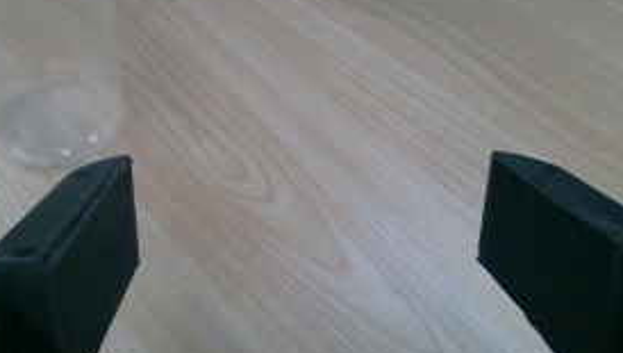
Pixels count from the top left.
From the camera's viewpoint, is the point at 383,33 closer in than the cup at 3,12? No.
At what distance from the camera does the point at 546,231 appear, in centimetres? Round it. 9
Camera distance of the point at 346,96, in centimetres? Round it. 21
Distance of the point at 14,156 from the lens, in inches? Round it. 7
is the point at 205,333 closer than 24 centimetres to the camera Yes.
